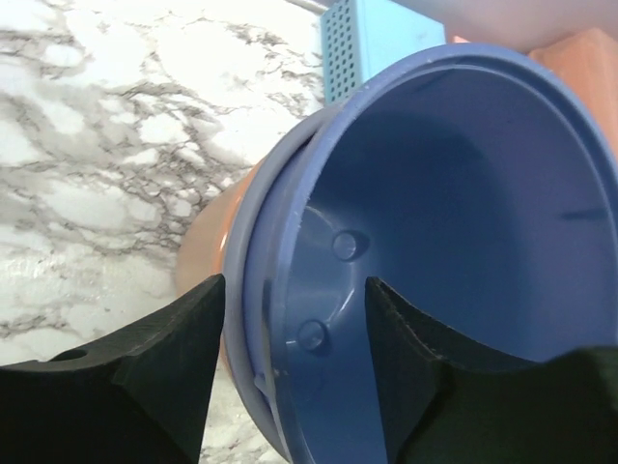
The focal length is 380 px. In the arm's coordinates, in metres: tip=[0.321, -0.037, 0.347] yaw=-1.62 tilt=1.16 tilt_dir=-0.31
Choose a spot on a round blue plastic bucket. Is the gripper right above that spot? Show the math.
Round blue plastic bucket: at (458, 183)
Going straight down, the gripper lands at: (157, 307)
Error right in the picture: about 0.142 m
Error up in the picture: about 0.079 m
Picture right, in the arm's axes = (cos(yaw), sin(yaw)) = (cos(-1.62), sin(-1.62)) = (-0.049, -0.999)
Picture up, in the arm's axes = (-sin(yaw), cos(yaw)) = (0.999, -0.049)
Move = error right * picture right + error up * picture up = 0.142 * (-0.049, -0.999) + 0.079 * (0.999, -0.049) = (0.072, -0.146) m
Target = tip + move = (0.321, -0.037) + (0.072, -0.146) = (0.393, -0.183) m
Distance to move = sqrt(0.072^2 + (-0.146)^2) = 0.163 m
Lined up (within 0.02 m)? 0.163 >= 0.02, so no
